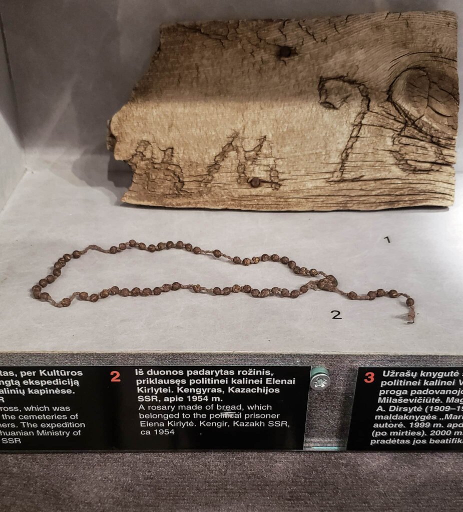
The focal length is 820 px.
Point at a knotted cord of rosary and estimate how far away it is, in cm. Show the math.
Location: (198, 289)
Endpoints: (39, 281), (414, 301)
Size in pixels = √((414 − 39)² + (301 − 281)²) = 376 px
Real size ≈ 34.2 cm
Depth = focal length × real size ÷ size in pixels = 820 × 34.2 ÷ 376 = 74.6 cm
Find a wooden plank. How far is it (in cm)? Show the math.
Location: (295, 113)
Endpoints: (110, 131), (457, 101)
Size in pixels = √((457 − 110)² + (131 − 101)²) = 348 px
Real size ≈ 35.8 cm
Depth = focal length × real size ÷ size in pixels = 820 × 35.8 ÷ 348 = 84.4 cm
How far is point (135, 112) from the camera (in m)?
0.838
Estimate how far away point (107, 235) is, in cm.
82.9
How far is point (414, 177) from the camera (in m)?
0.858
